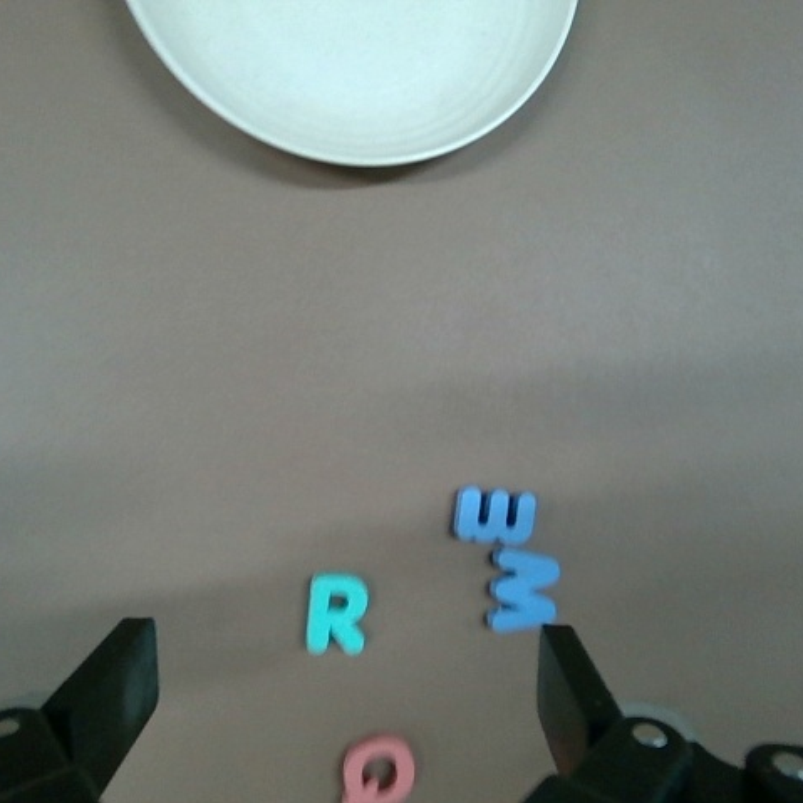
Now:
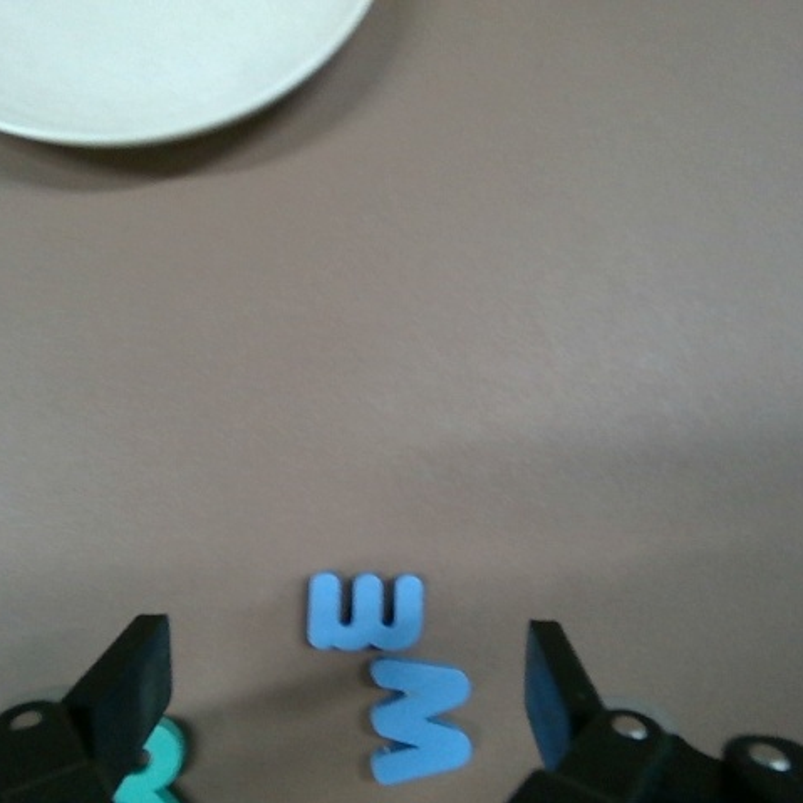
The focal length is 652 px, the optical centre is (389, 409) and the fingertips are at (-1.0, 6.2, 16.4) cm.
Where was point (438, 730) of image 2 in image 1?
[536, 599]
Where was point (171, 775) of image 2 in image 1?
[362, 614]
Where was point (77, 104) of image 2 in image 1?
[313, 119]
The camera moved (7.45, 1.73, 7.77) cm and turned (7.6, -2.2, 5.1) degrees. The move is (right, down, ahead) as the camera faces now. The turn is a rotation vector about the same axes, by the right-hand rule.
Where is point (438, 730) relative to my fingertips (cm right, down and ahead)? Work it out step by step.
Same point in image 1: (536, 599)
Lens distortion: small
Corrected for the turn = (536, 599) rotated by (-7.6, 2.2, -5.1) degrees = (592, 683)
Disparity in x = 592 - 438 = 154 px
Pixels from centre = 592 - 389 = 203 px
Depth = (focal length * move right - pixels from centre * move ahead) / disparity = (652 * 7.45 - 203 * 7.77) / 154 = (4857.4 - 1577.31) / 154 = 3280.09 / 154 = 21.3 cm
Right of the camera = (x - centre x) * depth / focal length = (438 - 389) * 21.3 / 652 = 1.6 cm
Down from the camera = (y - centre y) * depth / focal length = (730 - 409) * 21.3 / 652 = 10.5 cm
Offset = (right, down, depth) - fingertips = (1.6, 10.5, 21.3) - (-1.0, 6.2, 16.4) = (2.6, 4.3, 4.9) cm
Between the fingers? no
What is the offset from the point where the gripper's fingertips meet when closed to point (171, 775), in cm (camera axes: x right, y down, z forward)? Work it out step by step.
Same point in image 1: (362, 614)
Lens distortion: small
Corrected for the turn = (362, 614) rotated by (-7.6, 2.2, -5.1) degrees = (410, 714)
Disparity in x = 410 - 171 = 239 px
Pixels from centre = 410 - 389 = 21 px
Depth = (focal length * move right - pixels from centre * move ahead) / disparity = (652 * 7.45 - 21 * 7.77) / 239 = (4857.4 - 163.17) / 239 = 4694.23 / 239 = 19.6 cm
Right of the camera = (x - centre x) * depth / focal length = (171 - 389) * 19.6 / 652 = -6.6 cm
Down from the camera = (y - centre y) * depth / focal length = (775 - 409) * 19.6 / 652 = 11.0 cm
Offset = (right, down, depth) - fingertips = (-6.6, 11.0, 19.6) - (-1.0, 6.2, 16.4) = (-5.6, 4.8, 3.2) cm
Between the fingers? no
